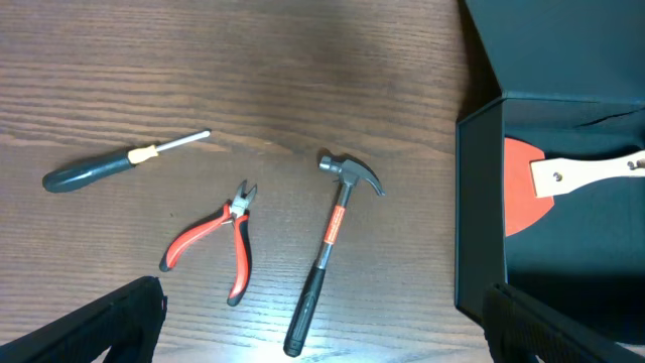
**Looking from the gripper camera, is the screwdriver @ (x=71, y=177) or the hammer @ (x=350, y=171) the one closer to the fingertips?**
hammer

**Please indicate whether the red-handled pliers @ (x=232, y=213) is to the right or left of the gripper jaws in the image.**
left

